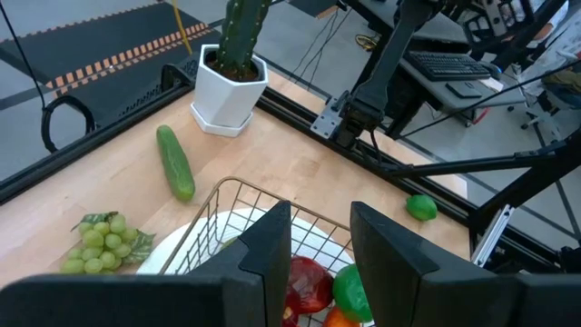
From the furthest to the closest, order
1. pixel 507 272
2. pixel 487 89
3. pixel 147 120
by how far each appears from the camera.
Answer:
1. pixel 487 89
2. pixel 507 272
3. pixel 147 120

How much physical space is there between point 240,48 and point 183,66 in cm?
22.8

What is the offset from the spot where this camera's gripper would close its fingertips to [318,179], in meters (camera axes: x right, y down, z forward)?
(0.044, 0.009, 0.517)

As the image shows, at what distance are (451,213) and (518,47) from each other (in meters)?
2.86

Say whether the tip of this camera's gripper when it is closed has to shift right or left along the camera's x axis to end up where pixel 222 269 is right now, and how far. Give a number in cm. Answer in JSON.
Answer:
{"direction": "left", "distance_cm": 2.5}

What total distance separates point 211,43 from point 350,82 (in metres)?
1.31

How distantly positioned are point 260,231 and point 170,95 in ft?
2.05

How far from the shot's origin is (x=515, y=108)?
12.519ft

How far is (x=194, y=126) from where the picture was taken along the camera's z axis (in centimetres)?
60.7

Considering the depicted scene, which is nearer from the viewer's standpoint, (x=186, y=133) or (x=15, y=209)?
(x=15, y=209)

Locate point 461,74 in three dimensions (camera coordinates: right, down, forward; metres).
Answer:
(0.655, -0.357, 1.131)

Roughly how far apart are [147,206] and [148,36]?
86.71 inches

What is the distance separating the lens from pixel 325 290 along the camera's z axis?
392 mm

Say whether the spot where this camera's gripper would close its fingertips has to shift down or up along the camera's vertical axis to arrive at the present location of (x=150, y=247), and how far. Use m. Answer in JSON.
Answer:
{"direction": "down", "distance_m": 0.096}

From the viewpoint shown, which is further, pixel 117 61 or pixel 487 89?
pixel 117 61

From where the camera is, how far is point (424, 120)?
2.82m

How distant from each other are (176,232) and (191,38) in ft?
7.74

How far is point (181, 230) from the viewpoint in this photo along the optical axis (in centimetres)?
45.1

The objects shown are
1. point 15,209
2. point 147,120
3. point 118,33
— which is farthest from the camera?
point 118,33

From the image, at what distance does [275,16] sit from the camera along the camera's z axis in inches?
128.90

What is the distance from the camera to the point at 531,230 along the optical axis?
7.461 ft

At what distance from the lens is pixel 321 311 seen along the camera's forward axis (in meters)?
0.39

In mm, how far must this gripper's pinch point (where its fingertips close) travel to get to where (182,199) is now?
411

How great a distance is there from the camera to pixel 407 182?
69.5 centimetres

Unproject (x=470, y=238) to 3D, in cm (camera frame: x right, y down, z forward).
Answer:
(40.5, 16.5, 66.5)

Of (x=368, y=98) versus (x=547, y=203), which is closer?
(x=368, y=98)

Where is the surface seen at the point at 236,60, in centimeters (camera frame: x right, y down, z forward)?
(-10.3, -19.2, 53.3)
